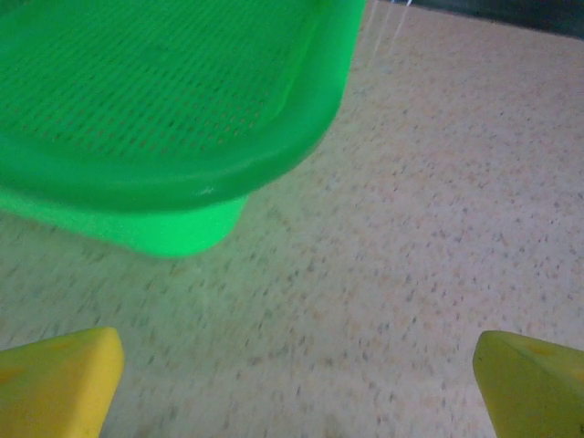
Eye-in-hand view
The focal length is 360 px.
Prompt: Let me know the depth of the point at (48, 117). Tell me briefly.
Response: It's about 21.1 centimeters away.

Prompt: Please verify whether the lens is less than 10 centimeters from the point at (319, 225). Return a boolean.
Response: False

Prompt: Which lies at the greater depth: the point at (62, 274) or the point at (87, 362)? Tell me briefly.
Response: It's the point at (62, 274).

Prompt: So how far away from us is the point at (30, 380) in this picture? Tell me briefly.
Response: 6.6 centimeters or so.

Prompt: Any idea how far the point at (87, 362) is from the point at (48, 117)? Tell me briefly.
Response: It's about 18.9 centimeters.

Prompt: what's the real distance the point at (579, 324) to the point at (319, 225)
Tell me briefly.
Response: About 14.9 centimeters, straight-line.

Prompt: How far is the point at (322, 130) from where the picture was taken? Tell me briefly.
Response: It's roughly 10.9 centimeters from the lens.

